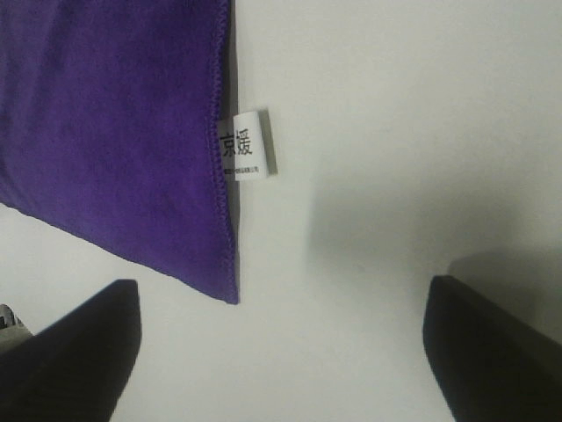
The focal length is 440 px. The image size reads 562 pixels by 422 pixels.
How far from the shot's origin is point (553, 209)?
0.369ft

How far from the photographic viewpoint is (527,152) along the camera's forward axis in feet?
0.370

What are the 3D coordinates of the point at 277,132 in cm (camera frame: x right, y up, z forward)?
(-0.1, 2.3, 15.7)

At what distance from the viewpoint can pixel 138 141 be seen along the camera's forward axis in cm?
20.4

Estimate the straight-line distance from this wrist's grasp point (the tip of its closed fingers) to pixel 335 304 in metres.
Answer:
0.044

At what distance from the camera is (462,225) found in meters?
0.127

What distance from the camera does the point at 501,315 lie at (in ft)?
0.313

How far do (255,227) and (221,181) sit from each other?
0.022m

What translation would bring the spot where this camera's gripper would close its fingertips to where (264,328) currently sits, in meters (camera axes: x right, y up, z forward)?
(-0.007, -0.024, 0.064)

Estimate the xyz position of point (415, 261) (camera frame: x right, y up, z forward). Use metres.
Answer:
(0.042, -0.020, 0.137)

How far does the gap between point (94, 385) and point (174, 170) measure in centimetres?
11.1

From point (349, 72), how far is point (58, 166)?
0.649 ft

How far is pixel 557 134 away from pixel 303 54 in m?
0.076

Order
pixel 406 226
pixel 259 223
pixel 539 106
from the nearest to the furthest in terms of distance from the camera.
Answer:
pixel 539 106 < pixel 406 226 < pixel 259 223

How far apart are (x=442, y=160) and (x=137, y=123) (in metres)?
0.137

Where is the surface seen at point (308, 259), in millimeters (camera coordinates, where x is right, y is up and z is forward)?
(10, -24, 162)

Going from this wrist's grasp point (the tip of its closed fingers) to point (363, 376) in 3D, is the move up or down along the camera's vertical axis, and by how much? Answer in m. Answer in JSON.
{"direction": "down", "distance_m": 0.034}

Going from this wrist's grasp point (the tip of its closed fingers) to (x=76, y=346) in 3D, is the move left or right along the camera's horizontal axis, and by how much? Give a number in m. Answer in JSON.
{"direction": "left", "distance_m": 0.041}

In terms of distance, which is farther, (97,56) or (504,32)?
(97,56)

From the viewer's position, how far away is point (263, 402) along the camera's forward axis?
19.5cm

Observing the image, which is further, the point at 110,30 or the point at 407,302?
the point at 110,30

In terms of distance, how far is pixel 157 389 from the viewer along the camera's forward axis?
9.68 inches

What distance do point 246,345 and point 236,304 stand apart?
0.019m

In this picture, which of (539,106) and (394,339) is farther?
(394,339)

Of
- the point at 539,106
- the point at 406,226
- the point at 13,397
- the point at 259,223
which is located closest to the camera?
the point at 13,397

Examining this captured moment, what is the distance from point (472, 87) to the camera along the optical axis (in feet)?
0.382

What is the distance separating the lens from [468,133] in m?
0.120
